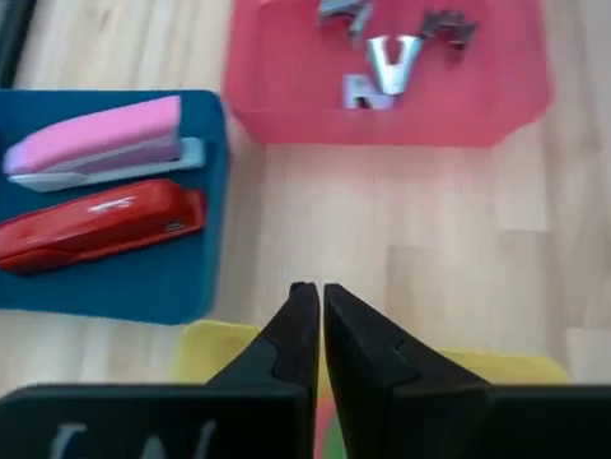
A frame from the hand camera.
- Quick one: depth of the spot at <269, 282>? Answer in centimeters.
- The spot at <269, 282> sits about 35.1 centimeters away.
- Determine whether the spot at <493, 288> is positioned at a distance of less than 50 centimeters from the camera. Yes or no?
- yes
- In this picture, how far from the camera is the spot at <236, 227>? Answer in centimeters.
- Depth: 36.5 centimeters.
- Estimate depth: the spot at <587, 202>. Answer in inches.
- Its depth is about 14.3 inches.
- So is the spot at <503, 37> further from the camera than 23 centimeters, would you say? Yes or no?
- yes
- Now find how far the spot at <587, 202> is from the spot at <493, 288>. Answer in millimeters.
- Somewhere around 115 millimeters.
